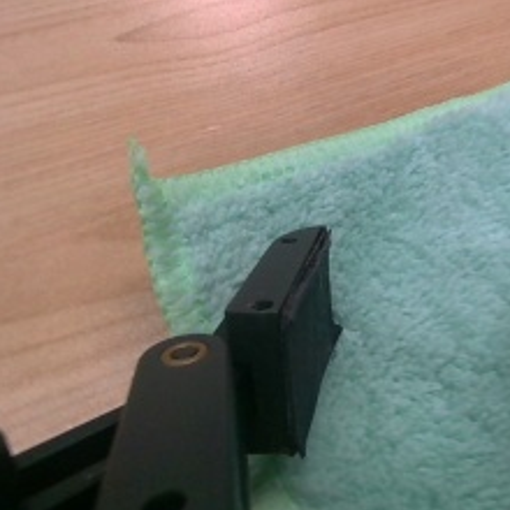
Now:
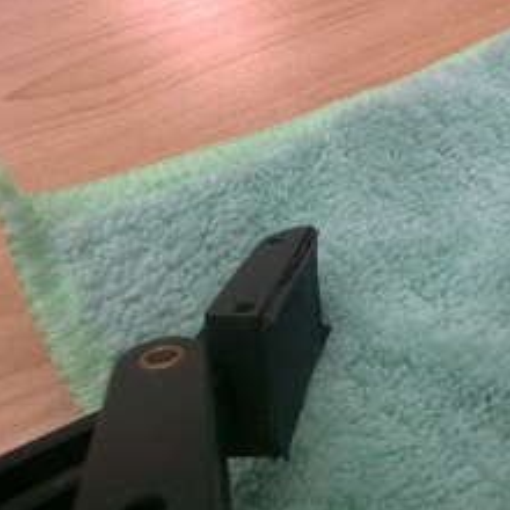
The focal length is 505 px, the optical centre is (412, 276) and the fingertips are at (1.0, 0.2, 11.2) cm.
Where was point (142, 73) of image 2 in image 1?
[244, 29]
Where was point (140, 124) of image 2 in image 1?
[242, 77]
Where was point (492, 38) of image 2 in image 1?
out of view
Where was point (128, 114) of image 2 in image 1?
[231, 67]
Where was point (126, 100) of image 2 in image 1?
[228, 54]
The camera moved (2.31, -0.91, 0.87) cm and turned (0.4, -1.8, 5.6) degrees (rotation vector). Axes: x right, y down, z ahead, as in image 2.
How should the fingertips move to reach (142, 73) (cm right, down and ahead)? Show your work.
Match in image 1: (244, 29)
Lens distortion: small
With the camera's turn undone = (244, 29) rotated by (-0.4, 1.8, -5.6) degrees = (239, 52)
Parallax in x = 239 - 142 = 97 px
Pixels from centre = 239 - 412 = -173 px
Depth = (focal length * move right - pixels from centre * move ahead) / parallax = (505 * 2.31 - (-173) * 0.87) / 97 = (1166.55 - (-150.51)) / 97 = 1317.06 / 97 = 13.6 cm
Right of the camera = (x - centre x) * depth / focal length = (142 - 412) * 13.6 / 505 = -7.3 cm
Down from the camera = (y - centre y) * depth / focal length = (73 - 276) * 13.6 / 505 = -5.5 cm
Offset = (right, down, depth) - fingertips = (-7.3, -5.5, 13.6) - (1.0, 0.2, 11.2) = (-8.3, -5.7, 2.4) cm
Is that point where the fingertips would close? no
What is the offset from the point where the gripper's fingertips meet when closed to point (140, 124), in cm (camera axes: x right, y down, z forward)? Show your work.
Match in image 1: (242, 77)
Lens distortion: small
With the camera's turn undone = (242, 77) rotated by (-0.4, 1.8, -5.6) degrees = (242, 100)
Parallax in x = 242 - 140 = 102 px
Pixels from centre = 242 - 412 = -170 px
Depth = (focal length * move right - pixels from centre * move ahead) / parallax = (505 * 2.31 - (-170) * 0.87) / 102 = (1166.55 - (-147.9)) / 102 = 1314.45 / 102 = 12.9 cm
Right of the camera = (x - centre x) * depth / focal length = (140 - 412) * 12.9 / 505 = -6.9 cm
Down from the camera = (y - centre y) * depth / focal length = (124 - 276) * 12.9 / 505 = -3.9 cm
Offset = (right, down, depth) - fingertips = (-6.9, -3.9, 12.9) - (1.0, 0.2, 11.2) = (-7.9, -4.1, 1.7) cm
Is that point where the fingertips would close? no
